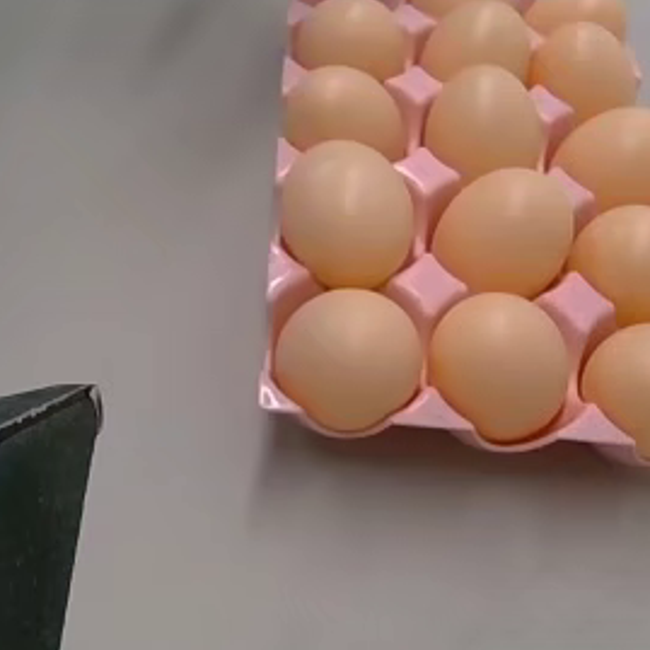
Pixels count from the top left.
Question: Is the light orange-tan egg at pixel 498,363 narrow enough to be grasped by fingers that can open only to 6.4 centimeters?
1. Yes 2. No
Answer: 1. Yes

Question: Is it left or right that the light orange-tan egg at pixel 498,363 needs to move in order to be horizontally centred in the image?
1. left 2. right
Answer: 1. left

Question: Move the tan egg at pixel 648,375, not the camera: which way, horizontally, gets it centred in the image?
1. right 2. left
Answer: 2. left

